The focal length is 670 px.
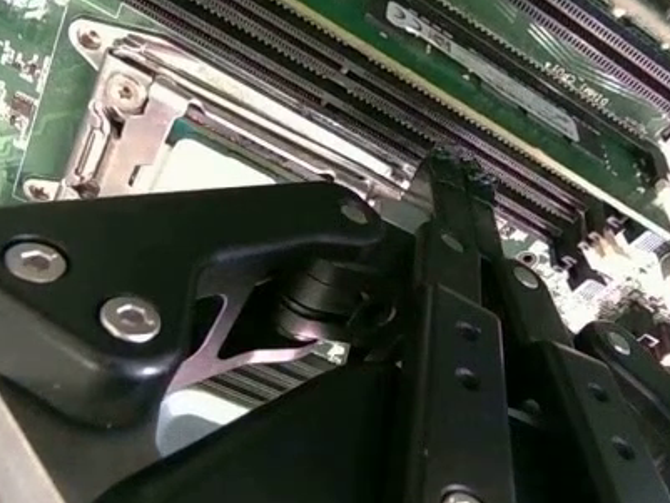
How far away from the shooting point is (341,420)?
0.252 ft

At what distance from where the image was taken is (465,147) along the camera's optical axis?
0.519 feet

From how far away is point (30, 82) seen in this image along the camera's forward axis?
0.561ft

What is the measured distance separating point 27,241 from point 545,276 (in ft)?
0.474

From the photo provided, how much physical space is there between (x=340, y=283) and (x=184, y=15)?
76mm

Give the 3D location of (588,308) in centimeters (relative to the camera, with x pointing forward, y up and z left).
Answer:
(19.3, -1.7, -7.6)

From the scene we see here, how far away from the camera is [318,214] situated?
0.353 feet

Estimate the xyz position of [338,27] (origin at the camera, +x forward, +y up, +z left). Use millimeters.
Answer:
(113, 38, -1)

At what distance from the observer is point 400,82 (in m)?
0.153

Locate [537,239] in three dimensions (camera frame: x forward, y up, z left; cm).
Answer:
(17.9, 0.3, -5.6)

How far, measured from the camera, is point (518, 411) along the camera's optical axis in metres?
0.092

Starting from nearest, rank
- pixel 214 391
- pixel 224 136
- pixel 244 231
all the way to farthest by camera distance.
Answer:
pixel 244 231 → pixel 224 136 → pixel 214 391

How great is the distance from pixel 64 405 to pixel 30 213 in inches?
0.94

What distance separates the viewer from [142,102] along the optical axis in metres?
0.163

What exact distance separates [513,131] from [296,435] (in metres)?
0.076

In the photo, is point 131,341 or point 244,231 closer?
point 131,341

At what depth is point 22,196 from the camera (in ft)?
0.652

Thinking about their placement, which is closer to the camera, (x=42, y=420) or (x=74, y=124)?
(x=42, y=420)

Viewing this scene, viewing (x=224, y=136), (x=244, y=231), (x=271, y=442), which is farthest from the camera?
(x=224, y=136)

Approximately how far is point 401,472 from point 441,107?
10.7 cm

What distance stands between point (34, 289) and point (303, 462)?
1.31 inches

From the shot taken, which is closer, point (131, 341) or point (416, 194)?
point (131, 341)

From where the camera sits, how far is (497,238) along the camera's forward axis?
5.02 inches
